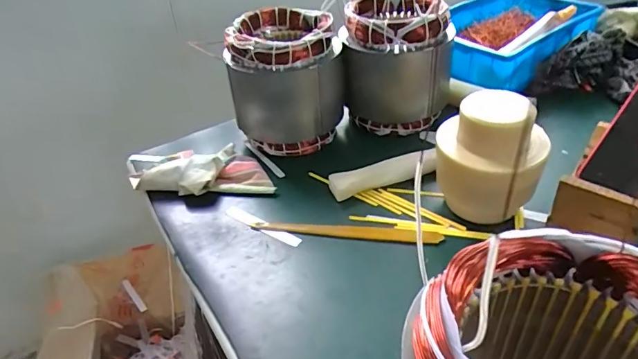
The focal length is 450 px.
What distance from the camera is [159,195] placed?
0.568 meters

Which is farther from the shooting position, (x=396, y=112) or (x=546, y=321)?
(x=396, y=112)

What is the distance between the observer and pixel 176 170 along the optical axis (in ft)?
1.816

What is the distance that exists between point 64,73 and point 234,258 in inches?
26.42

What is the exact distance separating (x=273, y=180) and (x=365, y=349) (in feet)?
0.840

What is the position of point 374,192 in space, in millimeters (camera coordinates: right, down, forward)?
(67, 16, 550)

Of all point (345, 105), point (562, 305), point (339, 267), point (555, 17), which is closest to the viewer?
point (562, 305)

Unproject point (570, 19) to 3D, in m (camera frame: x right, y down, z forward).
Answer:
(0.410, -0.260, 0.740)

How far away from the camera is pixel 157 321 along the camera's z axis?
970 millimetres

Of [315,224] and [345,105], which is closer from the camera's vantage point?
[315,224]

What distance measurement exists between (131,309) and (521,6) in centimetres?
96.2

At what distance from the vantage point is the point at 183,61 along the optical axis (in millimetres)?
868

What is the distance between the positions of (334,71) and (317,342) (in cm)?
33.9

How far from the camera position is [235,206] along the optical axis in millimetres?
549

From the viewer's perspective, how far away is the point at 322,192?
55.8cm

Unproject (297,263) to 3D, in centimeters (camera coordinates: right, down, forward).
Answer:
(-2.3, 8.6, 46.9)

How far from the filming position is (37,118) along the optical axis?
3.473 feet

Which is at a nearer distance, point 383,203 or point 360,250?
point 360,250

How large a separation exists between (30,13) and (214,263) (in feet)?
2.143

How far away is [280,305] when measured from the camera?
0.434 metres

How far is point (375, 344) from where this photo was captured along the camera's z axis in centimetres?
40.0

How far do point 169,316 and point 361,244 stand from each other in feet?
2.122

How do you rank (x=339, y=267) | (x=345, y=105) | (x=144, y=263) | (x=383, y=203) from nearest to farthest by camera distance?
(x=339, y=267)
(x=383, y=203)
(x=345, y=105)
(x=144, y=263)
